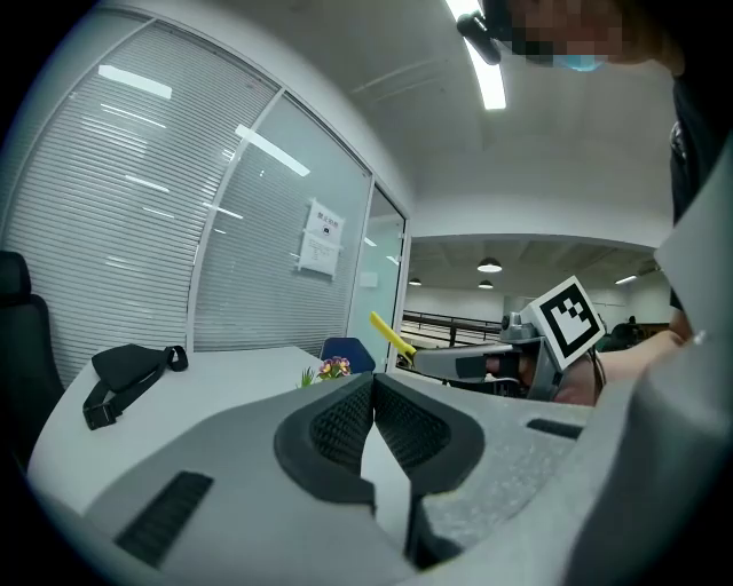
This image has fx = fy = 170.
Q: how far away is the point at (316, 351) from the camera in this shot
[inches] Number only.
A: 46.0
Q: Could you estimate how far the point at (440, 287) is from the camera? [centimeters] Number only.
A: 555.1
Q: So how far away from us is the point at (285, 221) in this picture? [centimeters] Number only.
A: 91.0
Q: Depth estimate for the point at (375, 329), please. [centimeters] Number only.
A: 186.0
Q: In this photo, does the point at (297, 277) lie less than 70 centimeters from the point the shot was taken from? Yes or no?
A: No
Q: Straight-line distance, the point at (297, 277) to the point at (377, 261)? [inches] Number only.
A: 38.5
